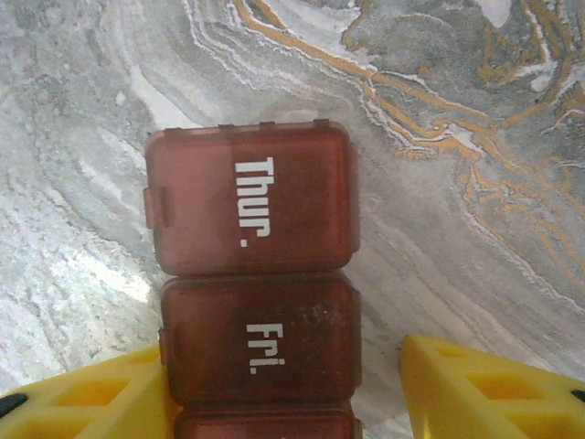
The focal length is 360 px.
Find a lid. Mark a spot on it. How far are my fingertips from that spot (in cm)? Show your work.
Where the fingertips would meet: at (297, 355), depth ≈ 9.3 cm
Lid: at (259, 198), depth ≈ 6.5 cm
Forward = object depth - fingertip depth = 6.5 - 9.3 = -2.8 cm
Right of the fingertips ≈ -0.7 cm
Down from the fingertips ≈ -3.9 cm
Distance = √(forward² + right² + down²) = √((-2.8)² + (-0.7)² + (-3.9)²) = 4.9 cm
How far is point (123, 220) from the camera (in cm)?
9.1
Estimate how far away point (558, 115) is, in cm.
8.6
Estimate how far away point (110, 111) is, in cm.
8.8
